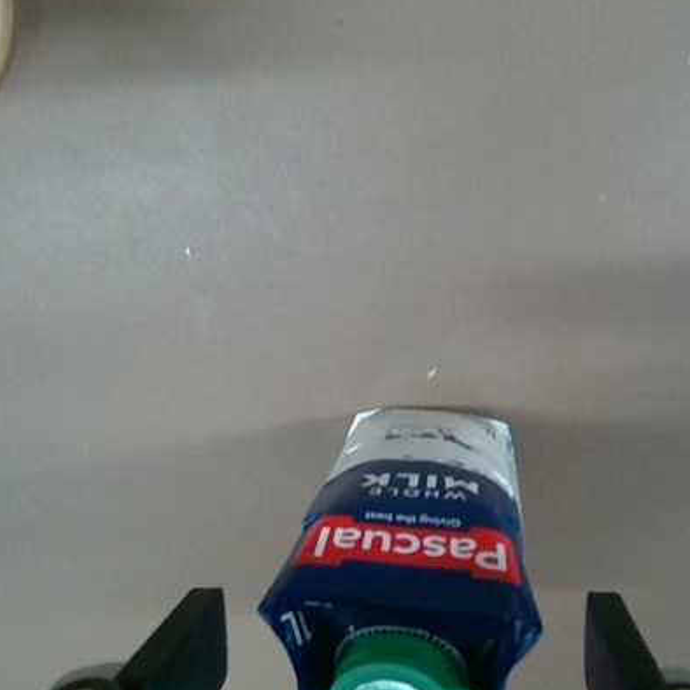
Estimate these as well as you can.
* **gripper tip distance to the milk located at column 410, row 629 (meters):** 0.012
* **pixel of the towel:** not visible
